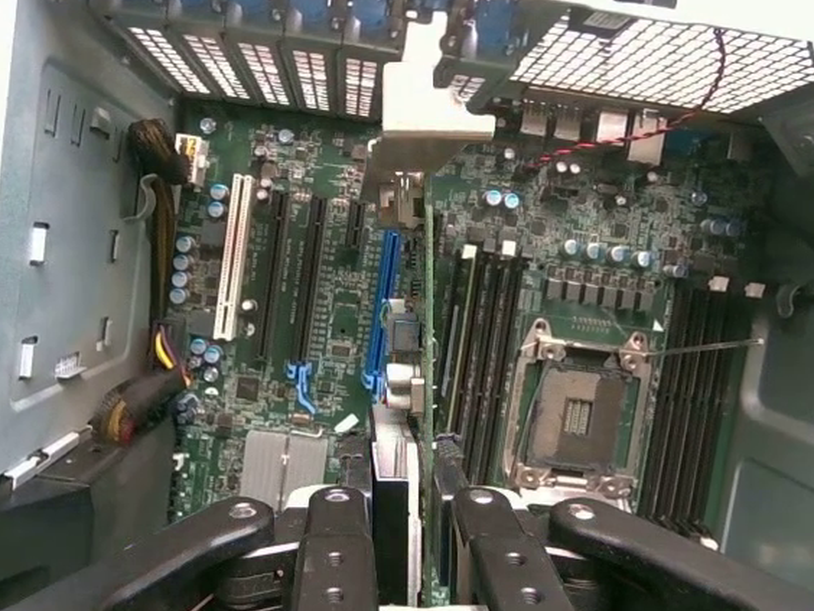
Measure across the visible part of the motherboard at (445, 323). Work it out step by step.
Actual size ≈ 29.9 cm
Opposite edges: (168, 308), (712, 339)
Size in pixels = √((712 - 168)² + (339 - 308)²) = 545 px
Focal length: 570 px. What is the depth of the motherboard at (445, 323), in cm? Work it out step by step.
Depth = focal length · actual size / size in pixels = 570 · 29.9 / 545 = 31.3 cm
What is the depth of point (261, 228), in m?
0.30
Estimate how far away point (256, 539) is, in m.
0.10
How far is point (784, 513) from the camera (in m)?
0.28
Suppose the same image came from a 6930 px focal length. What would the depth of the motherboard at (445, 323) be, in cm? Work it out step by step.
Depth = focal length · actual size / size in pixels = 6930 · 29.9 / 545 = 380.2 cm
